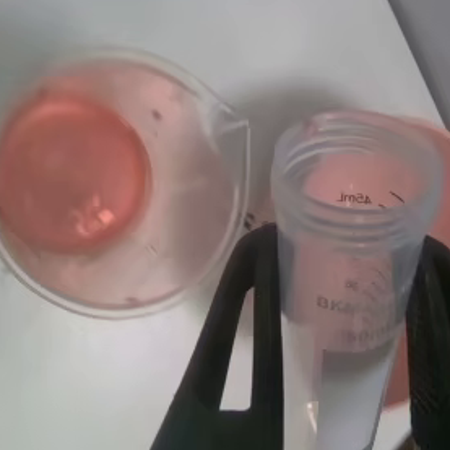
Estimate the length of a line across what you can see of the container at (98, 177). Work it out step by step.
True size ≈ 12.9 cm
Edge pixels: (50, 301), (181, 69)
Size in the image = sqrt((181 - 50)^2 + (301 - 69)^2) = 266 px
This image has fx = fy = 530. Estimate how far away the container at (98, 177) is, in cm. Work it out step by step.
Depth = focal length * true size / size in the image = 530 * 12.9 / 266 = 25.7 cm
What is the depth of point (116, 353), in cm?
26.9
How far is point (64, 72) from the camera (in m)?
0.23
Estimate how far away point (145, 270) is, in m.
0.27
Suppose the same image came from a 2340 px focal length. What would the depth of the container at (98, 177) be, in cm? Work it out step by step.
Depth = focal length * true size / size in the image = 2340 * 12.9 / 266 = 113.5 cm
